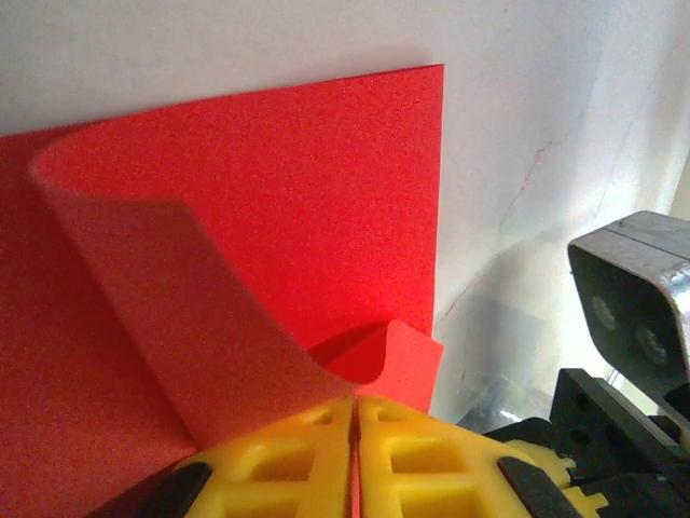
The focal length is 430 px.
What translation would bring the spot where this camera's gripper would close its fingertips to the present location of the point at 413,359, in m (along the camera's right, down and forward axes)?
(0.015, -0.010, 0.012)

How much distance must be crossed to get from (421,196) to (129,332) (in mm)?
62

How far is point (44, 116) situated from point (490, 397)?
0.174m

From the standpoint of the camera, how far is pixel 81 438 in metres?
0.054

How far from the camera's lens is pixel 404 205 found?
8.8 cm

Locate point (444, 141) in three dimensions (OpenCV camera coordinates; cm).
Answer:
(2.2, -2.6, 9.5)

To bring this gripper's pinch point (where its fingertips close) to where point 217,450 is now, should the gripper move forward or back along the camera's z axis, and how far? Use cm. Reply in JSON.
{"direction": "back", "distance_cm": 2.6}

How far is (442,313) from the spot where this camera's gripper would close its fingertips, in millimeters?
41

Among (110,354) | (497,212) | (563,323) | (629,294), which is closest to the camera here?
(110,354)

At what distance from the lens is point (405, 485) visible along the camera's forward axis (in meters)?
0.058

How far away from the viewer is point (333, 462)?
2.50 inches

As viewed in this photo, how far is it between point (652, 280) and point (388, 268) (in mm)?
59

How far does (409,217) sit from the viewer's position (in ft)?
0.297

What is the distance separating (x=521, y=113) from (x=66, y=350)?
121 mm

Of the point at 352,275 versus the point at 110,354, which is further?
the point at 352,275

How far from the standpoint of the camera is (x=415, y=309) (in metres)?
0.103

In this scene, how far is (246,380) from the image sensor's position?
0.068m

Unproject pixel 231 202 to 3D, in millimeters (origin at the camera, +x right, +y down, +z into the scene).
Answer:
(-16, -8, 60)

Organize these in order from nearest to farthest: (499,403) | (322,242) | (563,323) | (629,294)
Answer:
(322,242) → (629,294) → (499,403) → (563,323)

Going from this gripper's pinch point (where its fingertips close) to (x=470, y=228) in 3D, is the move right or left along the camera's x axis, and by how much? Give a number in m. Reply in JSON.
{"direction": "right", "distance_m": 0.033}

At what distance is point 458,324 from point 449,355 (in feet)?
0.034

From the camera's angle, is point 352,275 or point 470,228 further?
point 470,228

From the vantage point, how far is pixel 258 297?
2.69 inches

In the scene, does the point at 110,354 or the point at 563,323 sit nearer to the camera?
the point at 110,354

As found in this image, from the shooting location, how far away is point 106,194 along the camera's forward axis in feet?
0.158

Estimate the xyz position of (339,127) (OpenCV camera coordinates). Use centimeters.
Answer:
(-0.1, -2.1, 7.0)

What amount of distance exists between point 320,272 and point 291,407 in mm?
25
